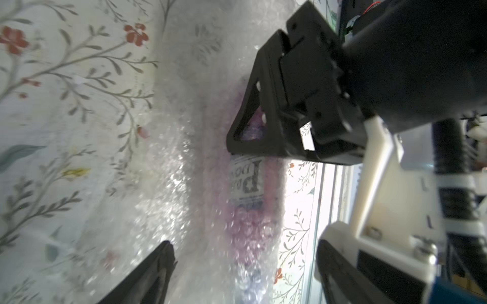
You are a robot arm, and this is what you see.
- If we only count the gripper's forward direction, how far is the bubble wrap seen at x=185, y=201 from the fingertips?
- Approximately 0.067 metres.
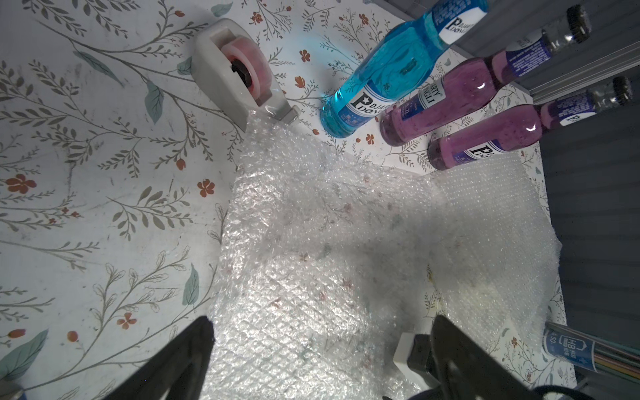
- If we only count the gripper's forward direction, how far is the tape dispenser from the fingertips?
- Approximately 0.177 metres.
